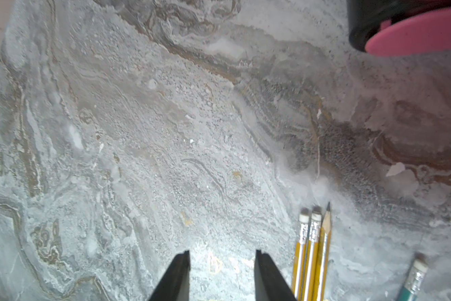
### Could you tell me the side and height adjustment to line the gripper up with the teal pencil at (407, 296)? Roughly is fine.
The offset is 121 millimeters to the right and 68 millimeters down.

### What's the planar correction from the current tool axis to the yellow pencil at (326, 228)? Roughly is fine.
The sideways and vertical offset from the gripper's axis to the yellow pencil at (326, 228) is 74 millimeters to the right and 43 millimeters down.

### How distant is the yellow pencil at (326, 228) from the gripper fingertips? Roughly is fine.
My estimate: 104 millimeters.

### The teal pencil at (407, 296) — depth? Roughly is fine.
Roughly 150 millimeters.

